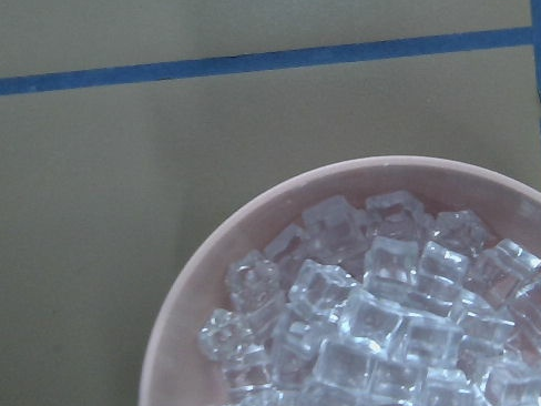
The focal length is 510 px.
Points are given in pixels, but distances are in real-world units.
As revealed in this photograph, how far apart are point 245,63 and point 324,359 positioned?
16.5 centimetres

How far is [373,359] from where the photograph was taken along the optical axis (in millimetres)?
233

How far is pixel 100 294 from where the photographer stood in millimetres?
303

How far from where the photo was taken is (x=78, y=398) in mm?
307

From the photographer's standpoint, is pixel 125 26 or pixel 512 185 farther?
pixel 125 26

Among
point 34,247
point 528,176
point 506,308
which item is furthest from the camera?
point 34,247

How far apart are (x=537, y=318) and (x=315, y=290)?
0.330ft

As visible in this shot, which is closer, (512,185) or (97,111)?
(512,185)

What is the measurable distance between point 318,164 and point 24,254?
0.590 ft

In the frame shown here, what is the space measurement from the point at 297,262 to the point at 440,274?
0.066 meters

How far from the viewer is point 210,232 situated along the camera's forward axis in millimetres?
296

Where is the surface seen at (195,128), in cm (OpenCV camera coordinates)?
(-4.3, -4.3, 29.4)

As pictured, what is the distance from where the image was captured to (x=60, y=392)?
30.8 centimetres

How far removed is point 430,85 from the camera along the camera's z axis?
0.923ft

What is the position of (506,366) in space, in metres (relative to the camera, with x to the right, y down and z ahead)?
(0.106, 0.073, 0.229)

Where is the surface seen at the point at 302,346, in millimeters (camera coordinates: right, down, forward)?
(15, 67, 243)

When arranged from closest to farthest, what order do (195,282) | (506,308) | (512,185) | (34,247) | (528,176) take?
(512,185)
(195,282)
(506,308)
(528,176)
(34,247)

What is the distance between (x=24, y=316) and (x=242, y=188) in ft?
0.490

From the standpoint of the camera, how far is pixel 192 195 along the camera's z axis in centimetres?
29.6

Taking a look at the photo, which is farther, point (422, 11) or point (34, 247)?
point (34, 247)

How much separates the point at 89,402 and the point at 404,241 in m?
0.207

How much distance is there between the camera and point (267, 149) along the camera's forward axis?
291 millimetres

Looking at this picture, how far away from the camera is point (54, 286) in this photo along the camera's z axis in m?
0.306
